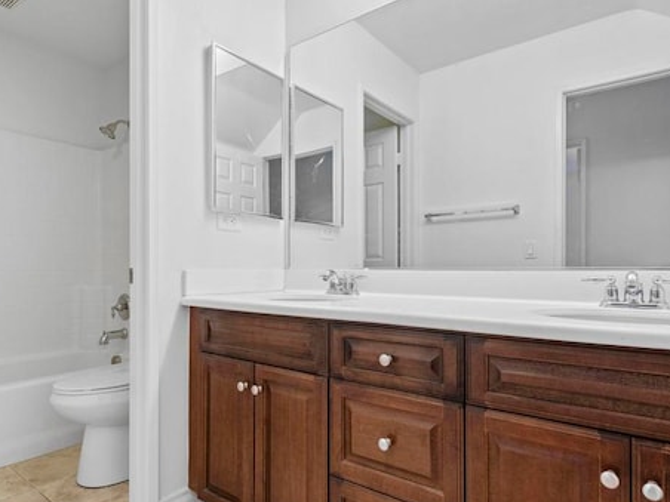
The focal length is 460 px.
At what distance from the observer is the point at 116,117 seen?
3152 millimetres

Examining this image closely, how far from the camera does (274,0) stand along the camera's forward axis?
2.22 metres

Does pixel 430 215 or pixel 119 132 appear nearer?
pixel 430 215

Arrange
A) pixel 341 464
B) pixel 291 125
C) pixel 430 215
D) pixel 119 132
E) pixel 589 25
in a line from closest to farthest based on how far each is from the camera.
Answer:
pixel 341 464
pixel 589 25
pixel 430 215
pixel 291 125
pixel 119 132

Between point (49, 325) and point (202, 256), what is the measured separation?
1.71 metres

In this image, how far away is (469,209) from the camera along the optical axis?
1731 mm

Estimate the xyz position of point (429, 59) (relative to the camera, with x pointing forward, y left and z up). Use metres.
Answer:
(1.84, -0.37, 0.75)

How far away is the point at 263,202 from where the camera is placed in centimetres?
210

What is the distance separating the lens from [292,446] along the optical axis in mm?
1361

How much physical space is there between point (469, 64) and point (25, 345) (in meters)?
2.88

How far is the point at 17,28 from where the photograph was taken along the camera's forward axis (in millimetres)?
2675

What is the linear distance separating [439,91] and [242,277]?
109 centimetres

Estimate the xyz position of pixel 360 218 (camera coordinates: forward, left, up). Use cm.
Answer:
(202, -11, 14)

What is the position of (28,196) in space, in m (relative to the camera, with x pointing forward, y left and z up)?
(2.84, 1.90, 0.34)

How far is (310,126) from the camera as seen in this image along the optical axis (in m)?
2.19

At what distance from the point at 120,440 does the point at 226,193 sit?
47.6 inches

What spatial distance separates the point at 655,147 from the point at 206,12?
65.8 inches

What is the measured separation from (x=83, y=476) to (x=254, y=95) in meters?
1.83

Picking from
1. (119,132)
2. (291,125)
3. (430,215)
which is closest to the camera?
(430,215)

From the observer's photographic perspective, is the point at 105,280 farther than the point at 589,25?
Yes

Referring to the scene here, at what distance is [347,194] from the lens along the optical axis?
2079 mm

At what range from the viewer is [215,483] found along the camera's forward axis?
160 centimetres

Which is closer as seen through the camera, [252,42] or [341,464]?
[341,464]
